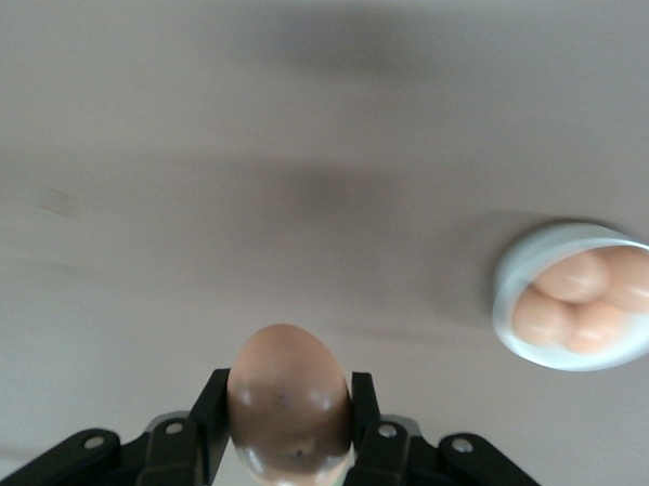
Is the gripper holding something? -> Yes, it's holding an egg between its fingers.
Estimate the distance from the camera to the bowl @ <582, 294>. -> 28.6 cm
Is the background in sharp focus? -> No, the background looks blurry while the things nearest the camera are sharper.
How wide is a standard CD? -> A standard CD is 12 centimetres across.
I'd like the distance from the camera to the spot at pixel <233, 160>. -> 30.6 cm
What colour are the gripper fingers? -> Black
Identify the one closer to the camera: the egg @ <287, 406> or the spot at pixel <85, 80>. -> The egg @ <287, 406>
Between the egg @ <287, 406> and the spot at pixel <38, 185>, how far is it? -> 30.9 cm
